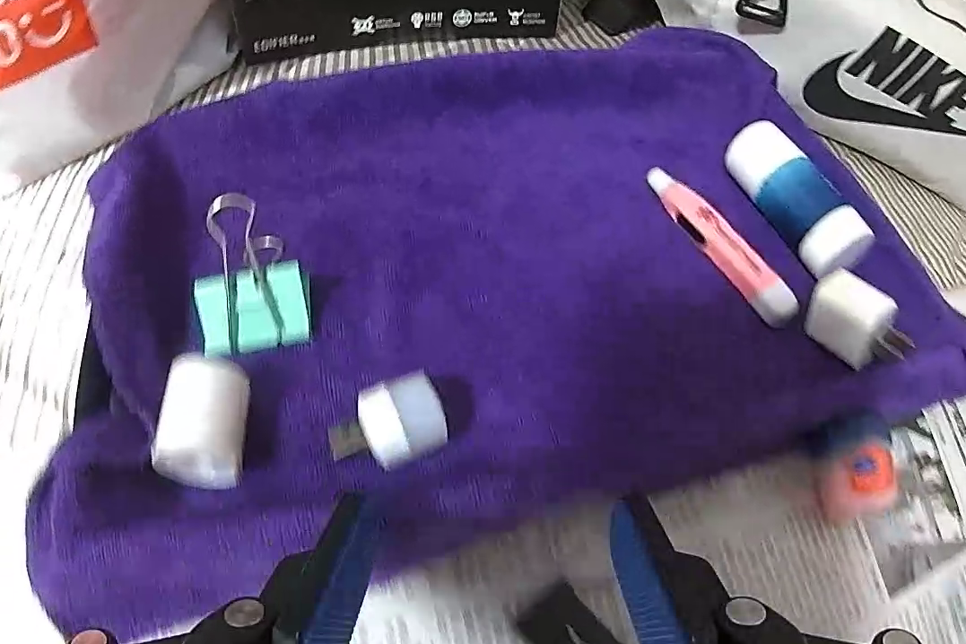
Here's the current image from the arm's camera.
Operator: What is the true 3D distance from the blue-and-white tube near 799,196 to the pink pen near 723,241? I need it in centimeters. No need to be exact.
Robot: The distance is about 4 centimeters.
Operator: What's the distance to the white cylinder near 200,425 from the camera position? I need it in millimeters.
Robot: About 147 millimeters from the camera.
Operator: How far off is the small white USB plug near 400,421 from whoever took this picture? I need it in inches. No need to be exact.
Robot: 6 inches from the camera.
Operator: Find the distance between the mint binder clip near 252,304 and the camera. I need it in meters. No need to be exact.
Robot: Roughly 0.18 meters from the viewpoint.
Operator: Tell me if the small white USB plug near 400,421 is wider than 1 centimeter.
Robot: yep
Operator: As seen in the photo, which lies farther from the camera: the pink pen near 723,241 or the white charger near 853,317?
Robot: Farther: the pink pen
